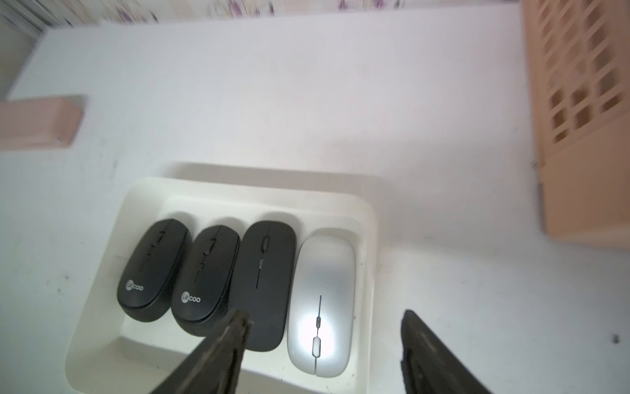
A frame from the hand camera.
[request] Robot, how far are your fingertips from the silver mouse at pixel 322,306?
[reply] about 11.0 centimeters
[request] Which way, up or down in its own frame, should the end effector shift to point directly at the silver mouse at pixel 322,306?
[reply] down
